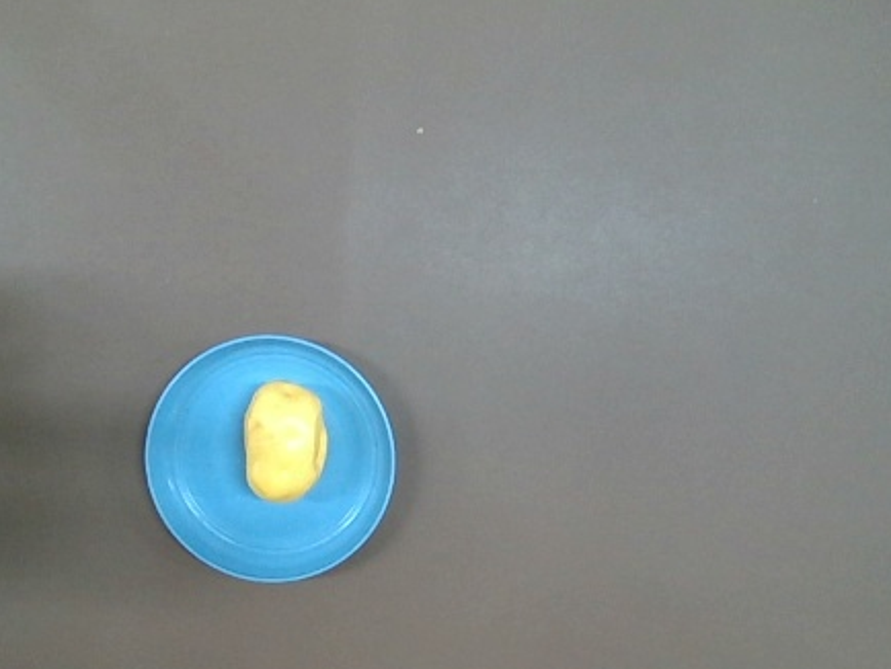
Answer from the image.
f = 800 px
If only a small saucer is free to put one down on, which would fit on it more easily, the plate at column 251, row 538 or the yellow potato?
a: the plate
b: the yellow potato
b
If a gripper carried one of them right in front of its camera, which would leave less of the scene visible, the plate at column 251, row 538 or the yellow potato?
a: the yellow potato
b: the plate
b
